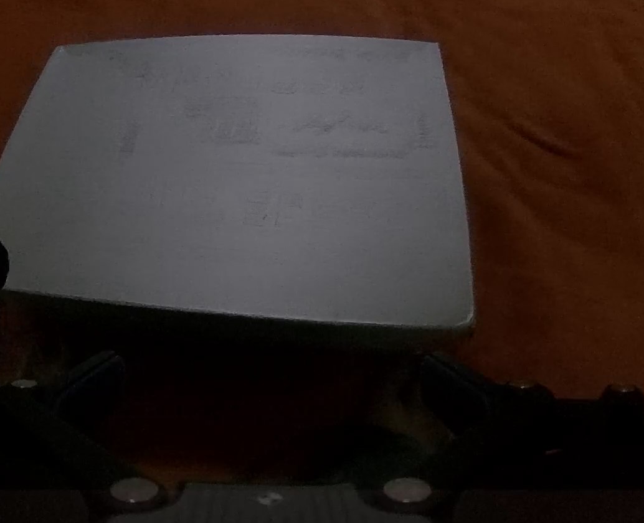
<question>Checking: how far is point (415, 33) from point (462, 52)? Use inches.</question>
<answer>2.1 in.</answer>
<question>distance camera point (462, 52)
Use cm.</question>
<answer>42.2 cm.</answer>
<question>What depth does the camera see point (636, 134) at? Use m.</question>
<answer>0.377 m.</answer>
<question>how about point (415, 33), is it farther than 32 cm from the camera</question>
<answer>Yes.</answer>
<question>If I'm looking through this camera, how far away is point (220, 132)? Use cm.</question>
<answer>20.2 cm.</answer>
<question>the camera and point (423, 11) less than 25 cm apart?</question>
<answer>No.</answer>
